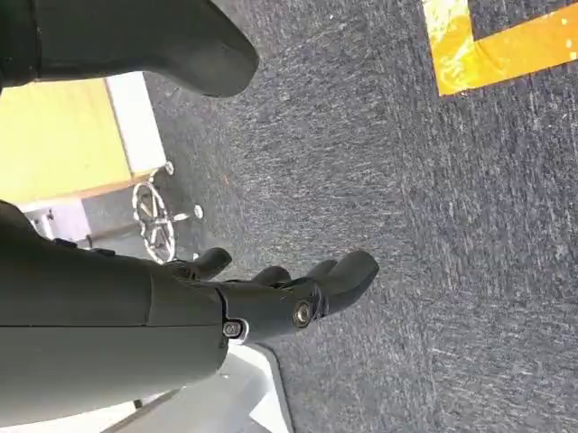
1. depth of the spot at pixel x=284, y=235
Around 955 mm.
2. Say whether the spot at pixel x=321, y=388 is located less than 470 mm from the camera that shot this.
No.
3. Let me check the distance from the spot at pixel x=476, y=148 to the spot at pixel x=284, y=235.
Around 495 mm.
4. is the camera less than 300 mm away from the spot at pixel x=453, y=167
No.
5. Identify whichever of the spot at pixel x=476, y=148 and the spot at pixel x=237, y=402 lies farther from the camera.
The spot at pixel x=237, y=402.
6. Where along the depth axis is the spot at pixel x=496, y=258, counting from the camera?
Around 599 mm.
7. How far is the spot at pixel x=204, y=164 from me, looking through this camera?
Around 1128 mm.
